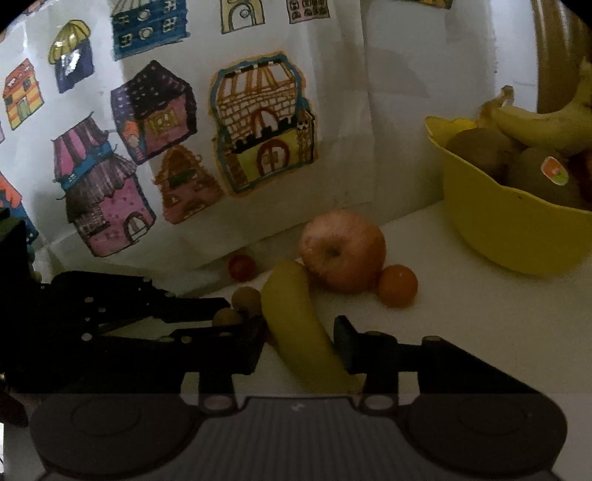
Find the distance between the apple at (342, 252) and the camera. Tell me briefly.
19 cm or so.
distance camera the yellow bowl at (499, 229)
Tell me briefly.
Looks like 17 cm.
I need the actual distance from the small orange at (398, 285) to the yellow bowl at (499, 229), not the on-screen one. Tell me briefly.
Estimated: 9 cm.
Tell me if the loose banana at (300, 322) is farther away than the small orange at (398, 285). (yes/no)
No
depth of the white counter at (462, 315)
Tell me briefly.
18 cm or so.
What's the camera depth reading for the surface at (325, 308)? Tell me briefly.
22 cm, roughly.
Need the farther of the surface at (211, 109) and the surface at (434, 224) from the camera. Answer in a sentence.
I think the surface at (434, 224).
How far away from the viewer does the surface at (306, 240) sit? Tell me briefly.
Depth: 21 cm.
